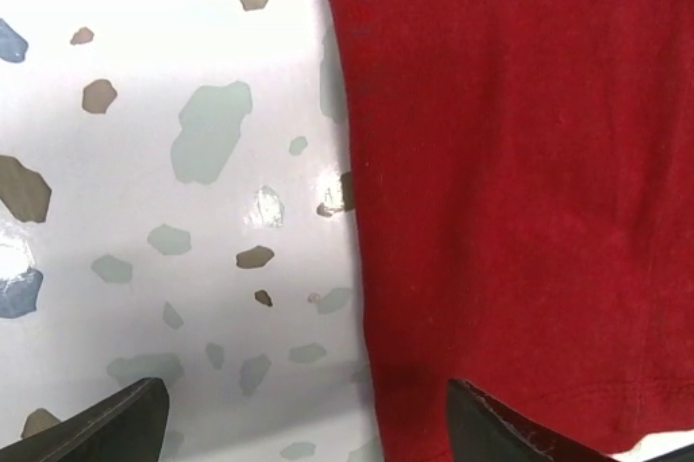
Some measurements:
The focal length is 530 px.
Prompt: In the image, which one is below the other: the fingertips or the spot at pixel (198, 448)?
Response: the spot at pixel (198, 448)

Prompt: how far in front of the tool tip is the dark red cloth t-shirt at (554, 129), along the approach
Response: approx. 0.058 meters

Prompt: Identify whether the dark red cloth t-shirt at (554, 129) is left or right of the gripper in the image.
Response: right

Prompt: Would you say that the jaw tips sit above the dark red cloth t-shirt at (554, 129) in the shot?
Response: no

